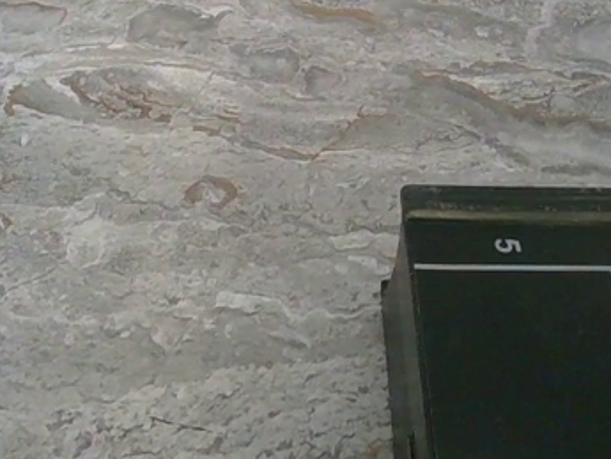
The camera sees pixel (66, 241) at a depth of 19cm.
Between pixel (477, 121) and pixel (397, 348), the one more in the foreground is pixel (397, 348).
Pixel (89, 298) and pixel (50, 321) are 1cm apart.
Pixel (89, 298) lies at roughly 18cm from the camera.
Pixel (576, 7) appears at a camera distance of 25cm.
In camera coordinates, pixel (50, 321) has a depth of 17cm.
